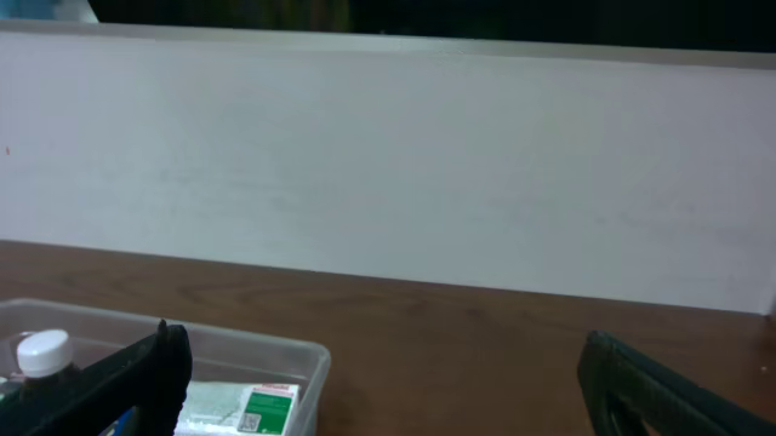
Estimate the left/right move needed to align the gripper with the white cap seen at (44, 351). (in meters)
0.240 to the left
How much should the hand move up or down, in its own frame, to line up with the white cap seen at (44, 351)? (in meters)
0.129 down
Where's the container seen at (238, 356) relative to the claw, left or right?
left
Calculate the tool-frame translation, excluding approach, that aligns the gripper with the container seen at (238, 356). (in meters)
0.127 to the left, 0.179 down
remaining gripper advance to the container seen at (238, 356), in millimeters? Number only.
184
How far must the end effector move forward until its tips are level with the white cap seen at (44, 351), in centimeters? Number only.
13.6
